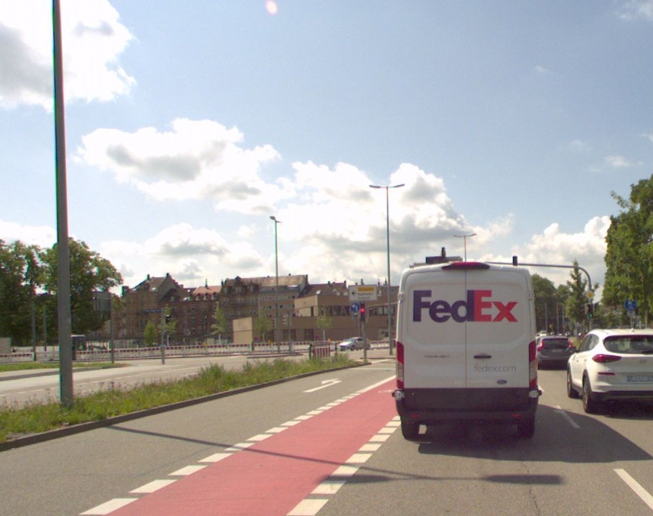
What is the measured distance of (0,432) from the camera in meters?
9.35

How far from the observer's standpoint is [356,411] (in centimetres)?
1150

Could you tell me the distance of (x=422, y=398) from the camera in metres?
7.52

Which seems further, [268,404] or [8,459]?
[268,404]

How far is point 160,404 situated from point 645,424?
32.0 feet

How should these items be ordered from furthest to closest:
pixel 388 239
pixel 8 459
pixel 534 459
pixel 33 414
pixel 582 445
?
pixel 388 239 → pixel 33 414 → pixel 8 459 → pixel 582 445 → pixel 534 459

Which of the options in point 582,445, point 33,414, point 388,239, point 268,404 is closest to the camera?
point 582,445

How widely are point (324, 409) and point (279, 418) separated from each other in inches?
50.0

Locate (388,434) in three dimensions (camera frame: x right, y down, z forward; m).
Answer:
(0.97, 2.68, 8.67)

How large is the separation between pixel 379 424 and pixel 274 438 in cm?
184

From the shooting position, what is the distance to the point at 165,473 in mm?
6849

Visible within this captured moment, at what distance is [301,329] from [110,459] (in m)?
73.9

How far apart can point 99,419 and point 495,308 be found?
7346 millimetres

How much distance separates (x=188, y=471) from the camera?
6.84 metres

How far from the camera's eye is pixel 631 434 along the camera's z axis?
765 cm

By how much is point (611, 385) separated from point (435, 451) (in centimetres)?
428

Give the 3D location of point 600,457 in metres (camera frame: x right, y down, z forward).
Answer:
(3.36, 2.41, 6.34)

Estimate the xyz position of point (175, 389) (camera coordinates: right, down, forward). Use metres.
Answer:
(-3.49, 3.23, 15.06)

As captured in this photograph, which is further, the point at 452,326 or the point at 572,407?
the point at 572,407

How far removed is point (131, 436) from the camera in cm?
969

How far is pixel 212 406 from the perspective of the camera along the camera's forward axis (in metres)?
13.4

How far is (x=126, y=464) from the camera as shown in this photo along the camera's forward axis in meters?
7.51

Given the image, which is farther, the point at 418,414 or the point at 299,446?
the point at 299,446
